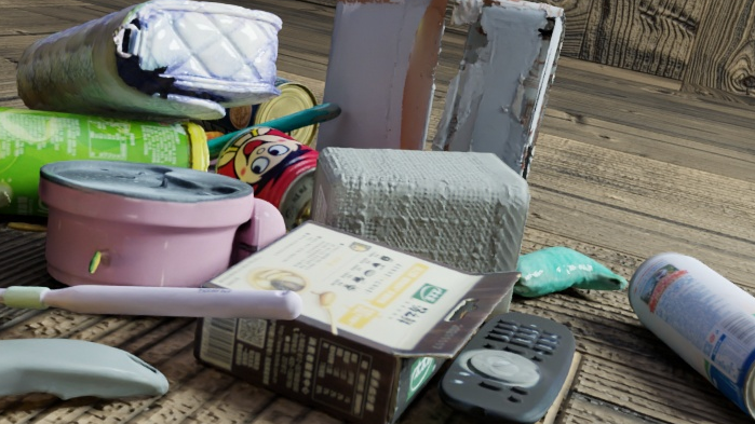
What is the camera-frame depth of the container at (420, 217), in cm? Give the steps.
Edge pixels: (314, 191), (527, 219)
Physical size across the line of sight ≈ 13.2 cm
Size in pixels = √((527 - 314)² + (219 - 191)²) = 215 px
Focal length ≈ 990 px
Distance = focal length · physical size / size in pixels = 990 · 13.2 / 215 = 60.8 cm
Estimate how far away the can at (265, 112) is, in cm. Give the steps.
Edge pixels: (202, 123), (318, 130)
Physical size across the line of sight ≈ 10.7 cm
Size in pixels = √((318 - 202)² + (130 - 123)²) = 116 px
Distance = focal length · physical size / size in pixels = 990 · 10.7 / 116 = 91.3 cm
